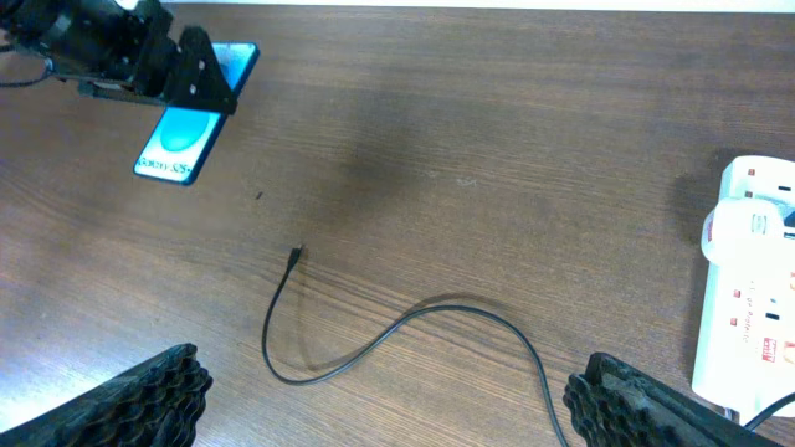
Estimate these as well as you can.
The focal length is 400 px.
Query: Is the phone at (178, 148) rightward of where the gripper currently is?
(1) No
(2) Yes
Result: (1)
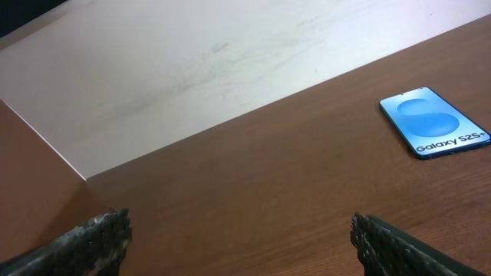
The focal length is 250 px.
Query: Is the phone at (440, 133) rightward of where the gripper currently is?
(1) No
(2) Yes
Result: (2)
